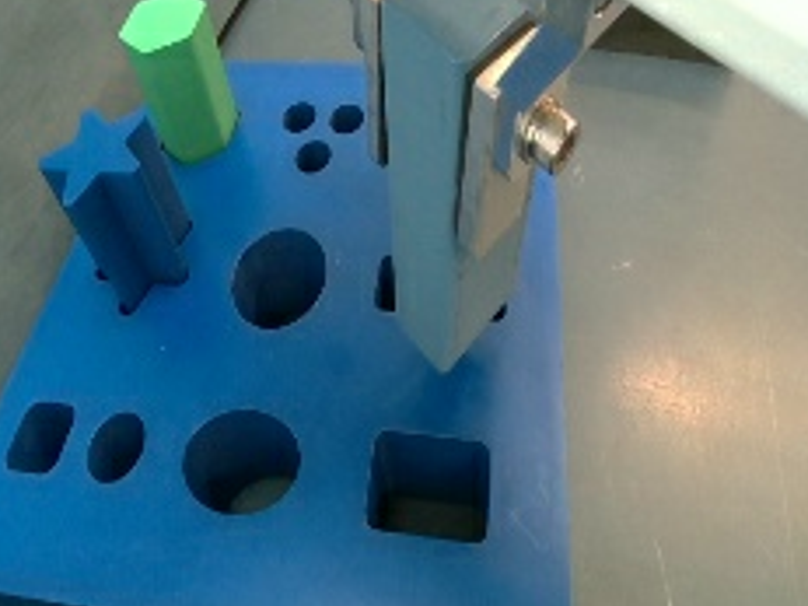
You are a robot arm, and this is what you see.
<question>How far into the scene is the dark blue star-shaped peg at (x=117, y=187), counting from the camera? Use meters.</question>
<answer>0.216 m, roughly.</answer>
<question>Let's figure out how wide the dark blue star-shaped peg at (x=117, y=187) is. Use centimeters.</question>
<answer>Probably around 4.3 cm.</answer>
